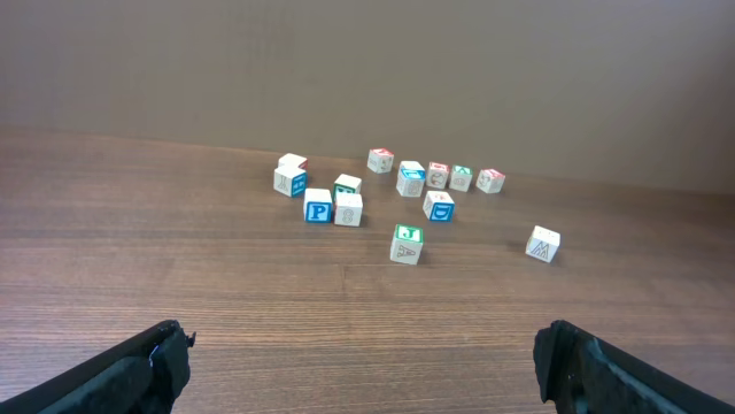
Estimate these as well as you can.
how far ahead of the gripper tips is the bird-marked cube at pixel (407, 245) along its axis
approx. 26.9cm
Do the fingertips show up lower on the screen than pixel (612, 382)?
no
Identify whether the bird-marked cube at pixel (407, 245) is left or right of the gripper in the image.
right
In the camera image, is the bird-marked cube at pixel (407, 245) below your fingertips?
no
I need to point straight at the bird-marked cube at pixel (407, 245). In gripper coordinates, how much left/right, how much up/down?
right: 4.0cm / down: 13.9cm
